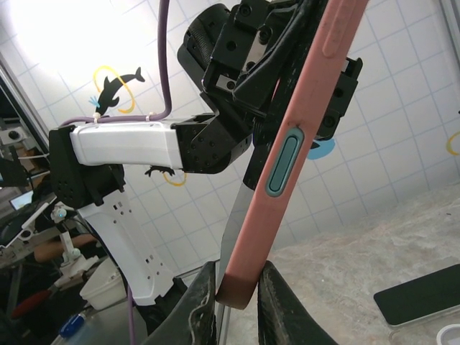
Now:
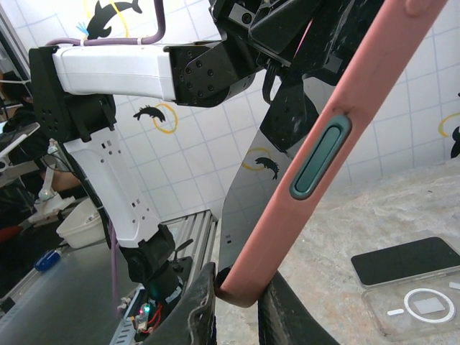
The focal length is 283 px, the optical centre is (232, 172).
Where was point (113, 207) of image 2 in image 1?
[128, 265]
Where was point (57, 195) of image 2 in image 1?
[81, 256]
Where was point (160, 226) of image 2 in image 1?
[175, 280]
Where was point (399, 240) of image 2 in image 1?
[423, 270]
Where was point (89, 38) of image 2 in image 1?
[101, 112]
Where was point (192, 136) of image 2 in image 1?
[201, 186]
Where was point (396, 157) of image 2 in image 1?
[409, 182]
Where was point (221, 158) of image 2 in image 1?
[232, 204]
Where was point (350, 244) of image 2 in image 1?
[371, 280]
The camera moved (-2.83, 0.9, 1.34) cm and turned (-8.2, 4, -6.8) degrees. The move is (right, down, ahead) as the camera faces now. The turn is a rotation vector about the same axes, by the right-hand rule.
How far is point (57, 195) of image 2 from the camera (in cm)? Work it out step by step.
Match in image 1: (81, 256)
Lens distortion: small
Without the rotation = (81, 256) rotated by (8.2, -4, 6.8) degrees = (53, 196)
Disparity in x = 53 - 57 = -4 px, too small to triangulate
Depth by eye ≈ 128.4 cm
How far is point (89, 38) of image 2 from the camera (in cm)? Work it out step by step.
Match in image 1: (101, 112)
Lens distortion: small
Without the rotation = (101, 112) rotated by (8.2, -4, 6.8) degrees = (81, 47)
Disparity in y = 47 - 38 = 9 px, too small to triangulate
Depth by eye ≈ 67.8 cm
